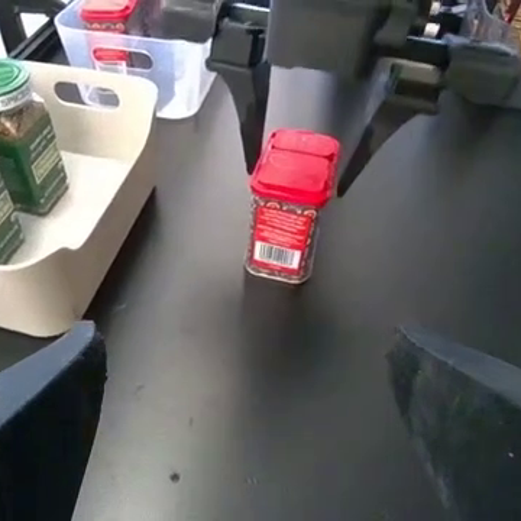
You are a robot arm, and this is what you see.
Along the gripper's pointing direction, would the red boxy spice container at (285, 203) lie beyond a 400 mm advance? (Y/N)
N
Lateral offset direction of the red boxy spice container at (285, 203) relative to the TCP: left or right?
right
